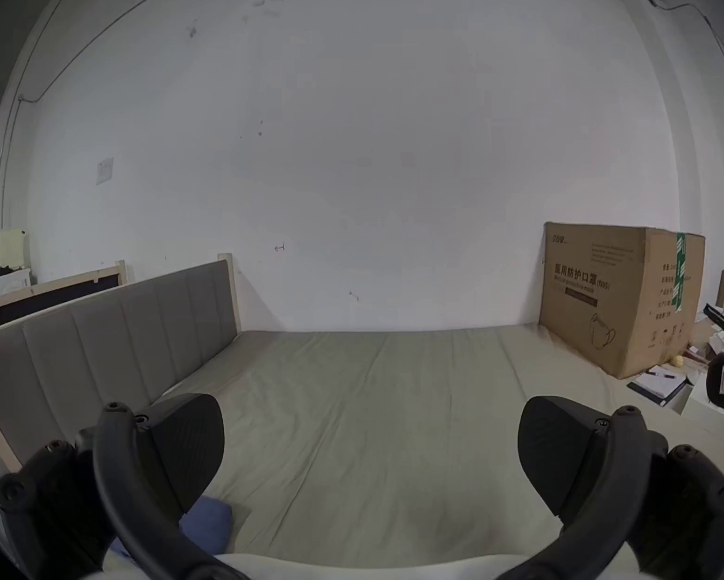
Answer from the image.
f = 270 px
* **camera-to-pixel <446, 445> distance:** 19.9in
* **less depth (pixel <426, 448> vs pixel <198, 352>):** Pixel <426, 448>
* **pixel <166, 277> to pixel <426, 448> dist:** 35.7in
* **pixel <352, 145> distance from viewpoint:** 40.2in
